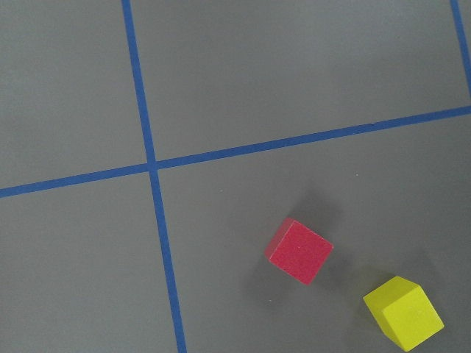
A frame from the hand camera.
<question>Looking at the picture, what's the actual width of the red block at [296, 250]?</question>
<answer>58 millimeters</answer>
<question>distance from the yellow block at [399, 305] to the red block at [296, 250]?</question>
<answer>123 millimeters</answer>
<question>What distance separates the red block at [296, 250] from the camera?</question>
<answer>354 millimeters</answer>
